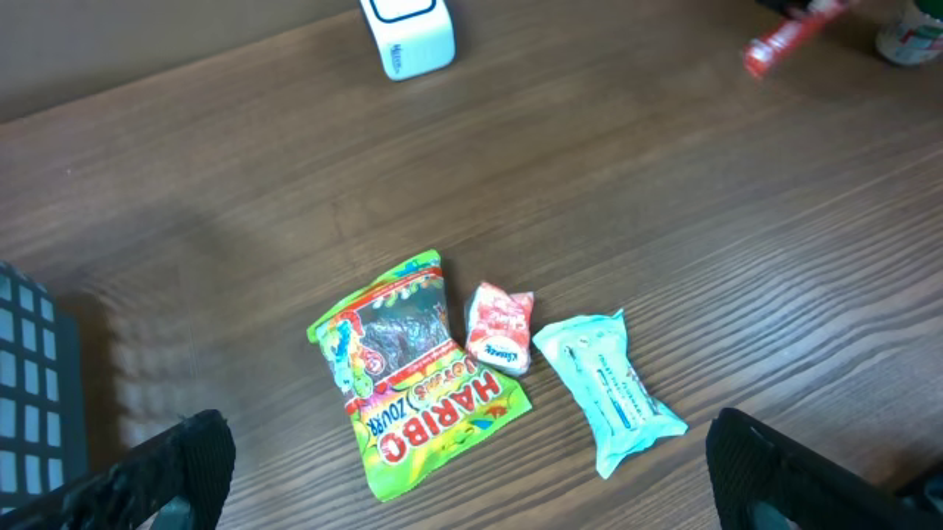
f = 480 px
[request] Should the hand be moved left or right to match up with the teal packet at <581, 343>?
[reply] right
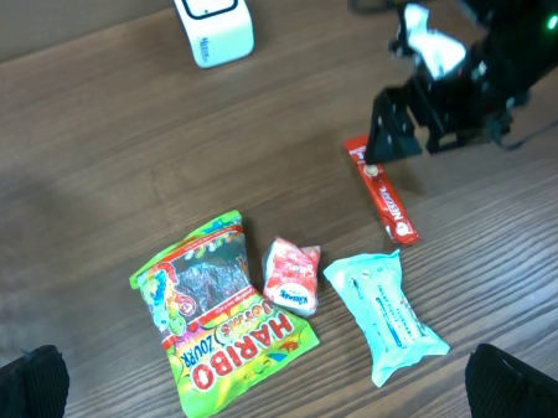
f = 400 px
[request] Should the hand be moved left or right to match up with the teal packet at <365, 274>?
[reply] right
